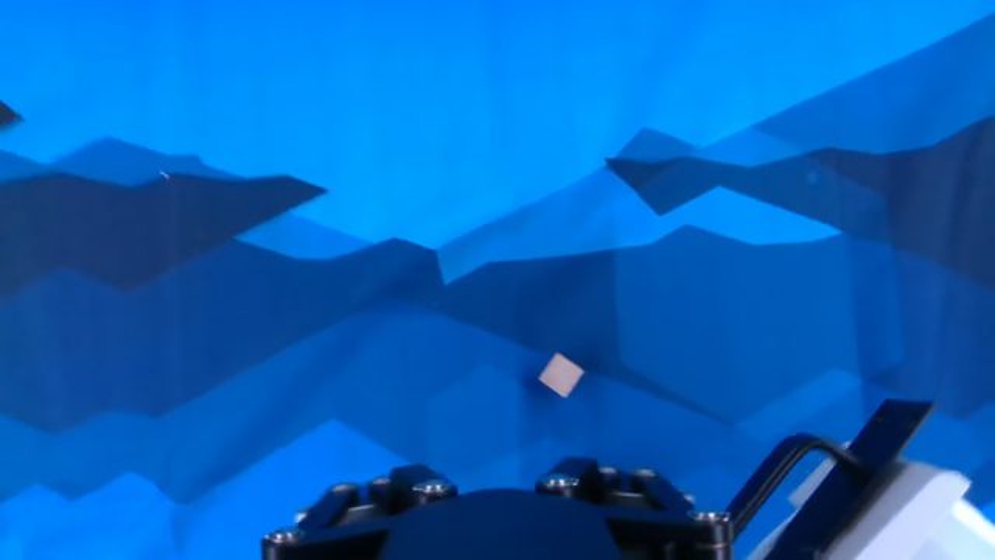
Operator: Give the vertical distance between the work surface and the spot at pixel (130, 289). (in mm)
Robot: 0
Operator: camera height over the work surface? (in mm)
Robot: 441
